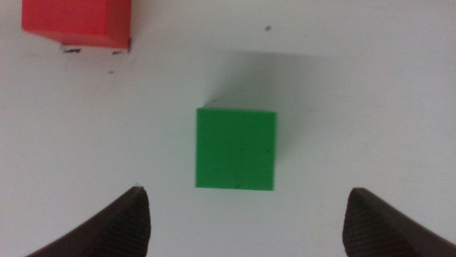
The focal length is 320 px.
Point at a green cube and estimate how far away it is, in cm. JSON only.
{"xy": [236, 148], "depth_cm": 19.1}
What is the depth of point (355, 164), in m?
0.253
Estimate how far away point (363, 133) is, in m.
0.252
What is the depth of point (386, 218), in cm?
9.3
